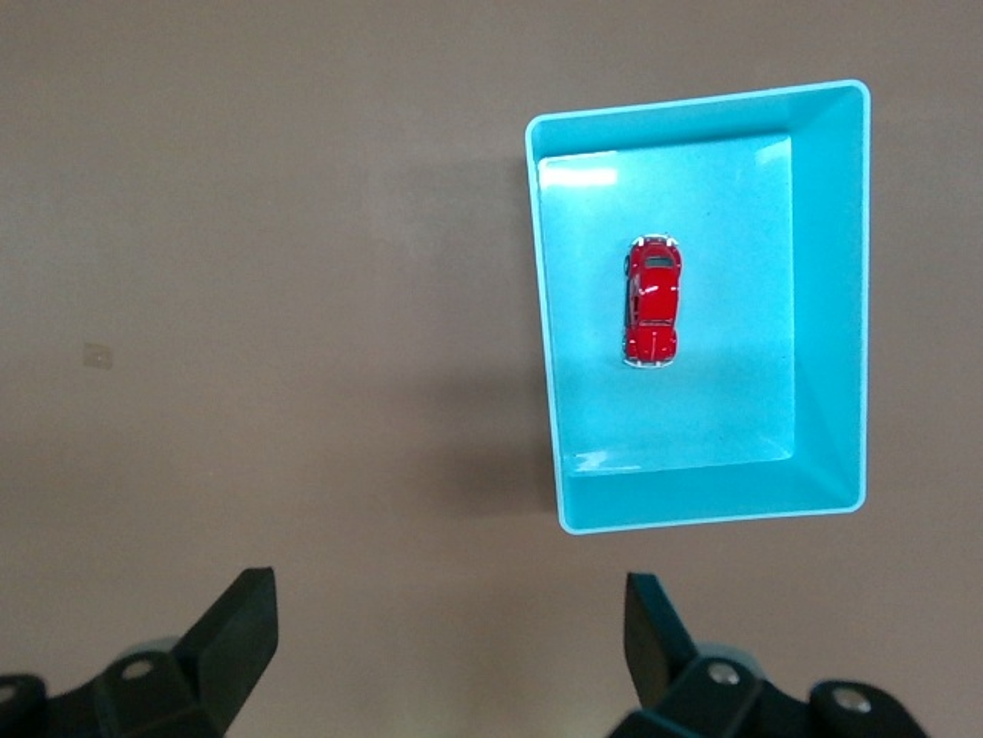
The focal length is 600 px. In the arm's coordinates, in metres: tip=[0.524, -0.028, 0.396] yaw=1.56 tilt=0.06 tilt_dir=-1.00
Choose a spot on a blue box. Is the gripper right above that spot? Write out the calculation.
Blue box: at (701, 501)
Where the gripper would land: (502, 370)
Offset right in the picture ≈ 0.168 m
Offset up in the picture ≈ -0.102 m
Picture right, in the arm's axes = (cos(yaw), sin(yaw)) = (cos(1.56), sin(1.56)) = (0.011, 1.000)
Picture up, in the arm's axes = (-sin(yaw), cos(yaw)) = (-1.000, 0.011)
Move = offset right × picture right + offset up × picture up = 0.168 × (0.011, 1.000) + (-0.102) × (-1.000, 0.011) = (0.104, 0.167) m
Goal = tip + move = (0.524, -0.028) + (0.104, 0.167) = (0.628, 0.139) m
Length of the move = √(0.104² + 0.167²) = 0.197 m
Lined up (within 0.02 m)? 0.197 ≥ 0.02, so no
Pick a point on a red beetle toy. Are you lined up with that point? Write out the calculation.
Red beetle toy: at (652, 300)
Where the gripper would land: (502, 370)
Offset right in the picture ≈ 0.128 m
Offset up in the picture ≈ 0.065 m
Picture right, in the arm's axes = (cos(yaw), sin(yaw)) = (cos(1.56), sin(1.56)) = (0.011, 1.000)
Picture up, in the arm's axes = (-sin(yaw), cos(yaw)) = (-1.000, 0.011)
Move = offset right × picture right + offset up × picture up = 0.128 × (0.011, 1.000) + 0.065 × (-1.000, 0.011) = (-0.064, 0.129) m
Goal = tip + move = (0.524, -0.028) + (-0.064, 0.129) = (0.460, 0.101) m
Length of the move = √((-0.064)² + 0.129²) = 0.144 m
Lined up (within 0.02 m)? 0.144 ≥ 0.02, so no
